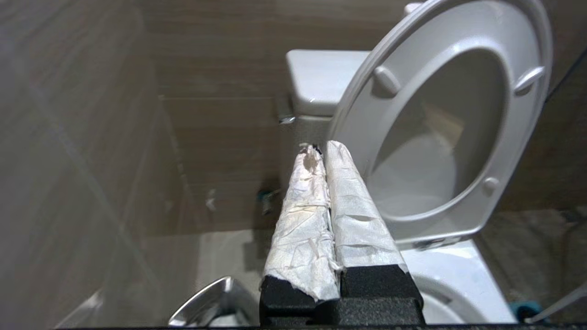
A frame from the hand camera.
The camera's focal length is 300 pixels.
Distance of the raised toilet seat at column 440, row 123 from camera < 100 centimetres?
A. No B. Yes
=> B.
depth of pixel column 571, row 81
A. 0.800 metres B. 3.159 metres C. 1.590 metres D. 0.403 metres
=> A.
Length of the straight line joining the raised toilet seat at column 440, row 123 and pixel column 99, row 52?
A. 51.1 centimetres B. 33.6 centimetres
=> A.
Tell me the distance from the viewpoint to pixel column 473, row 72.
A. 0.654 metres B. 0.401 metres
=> B.
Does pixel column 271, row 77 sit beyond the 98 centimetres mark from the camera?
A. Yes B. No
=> B.
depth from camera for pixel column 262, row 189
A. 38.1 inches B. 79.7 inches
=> A.
